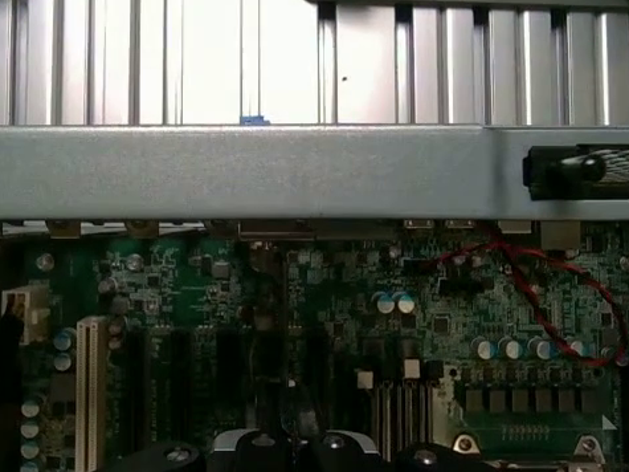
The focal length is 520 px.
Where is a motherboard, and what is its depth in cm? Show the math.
Location: (174, 336)
Edges: (22, 363), (626, 368)
Apparent span = √((626 − 22)² + (368 − 363)²) = 604 px
True span ≈ 27.7 cm
Distance = focal length × true span / apparent span = 520 × 27.7 / 604 = 23.8 cm
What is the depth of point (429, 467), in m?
0.095
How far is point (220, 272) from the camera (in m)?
0.239
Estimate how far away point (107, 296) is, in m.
0.241
